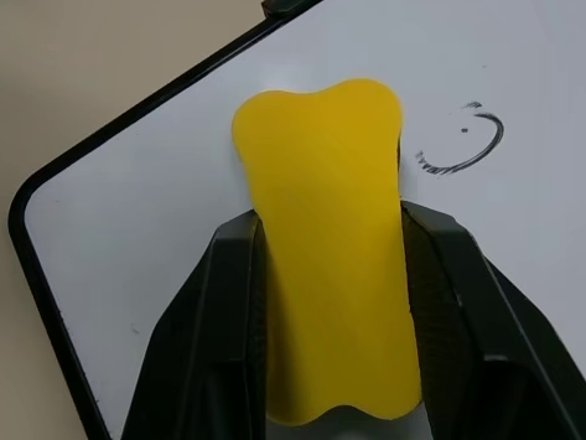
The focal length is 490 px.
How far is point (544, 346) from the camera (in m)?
0.063
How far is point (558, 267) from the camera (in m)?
0.104
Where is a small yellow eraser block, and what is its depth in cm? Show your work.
Position in the image: (317, 151)
Endpoints: (314, 93), (336, 405)
Size in pixels = √((336 − 314)² + (405 − 93)²) = 313 px
Real size ≈ 6.2 cm
Distance from the camera = focal length × real size / size in pixels = 490 × 6.2 / 313 = 9.7 cm
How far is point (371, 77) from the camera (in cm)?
13.0
